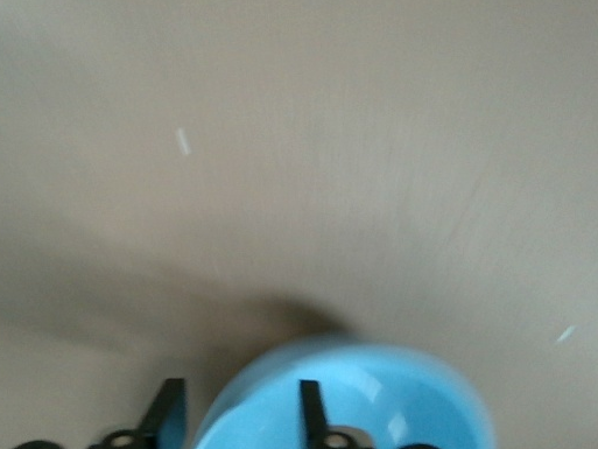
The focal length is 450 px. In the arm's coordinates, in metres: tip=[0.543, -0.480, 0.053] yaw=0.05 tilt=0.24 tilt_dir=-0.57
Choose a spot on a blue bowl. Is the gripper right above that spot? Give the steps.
Blue bowl: pixel (416, 399)
Spot straight below the gripper: (225, 361)
Gap right in the image ≈ 0.074 m
Gap up in the image ≈ -0.004 m
Image right, in the arm's axes = (cos(yaw), sin(yaw)) = (cos(0.05), sin(0.05)) = (0.999, 0.050)
Image up, in the arm's axes = (-sin(yaw), cos(yaw)) = (-0.050, 0.999)
Move = gap right × image right + gap up × image up = 0.074 × (0.999, 0.050) + (-0.004) × (-0.050, 0.999) = (0.074, 0.000) m
Goal = tip + move = (0.543, -0.480) + (0.074, 0.000) = (0.617, -0.480) m
Length of the move = √(0.074² + 0.000²) = 0.074 m
Lined up (within 0.02 m)? 0.074 ≥ 0.02, so no
